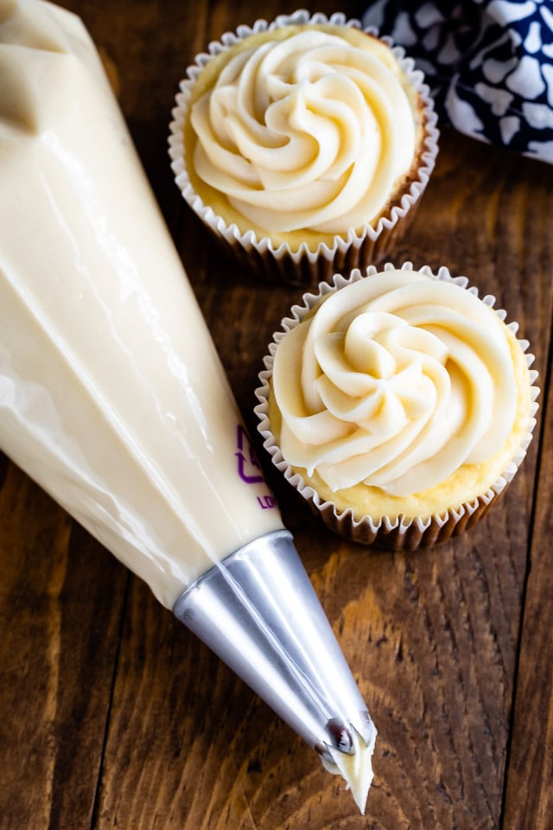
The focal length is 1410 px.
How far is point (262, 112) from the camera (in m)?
0.364
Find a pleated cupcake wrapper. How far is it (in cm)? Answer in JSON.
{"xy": [386, 524], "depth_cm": 34.1}
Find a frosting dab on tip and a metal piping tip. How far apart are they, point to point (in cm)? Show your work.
Frosting dab on tip: at (355, 766), depth ≈ 33.3 cm
Metal piping tip: at (279, 641), depth ≈ 33.9 cm
Gap across the image ≈ 3.4 cm
Depth gap = 33.9 - 33.3 = 0.6 cm
Total distance = √(gap across the image² + depth gap²) = √(3.4² + 0.6²) = 3.5 cm
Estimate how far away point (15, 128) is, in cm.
33.4
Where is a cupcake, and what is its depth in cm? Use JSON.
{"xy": [398, 403], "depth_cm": 32.5}
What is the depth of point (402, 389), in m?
0.325
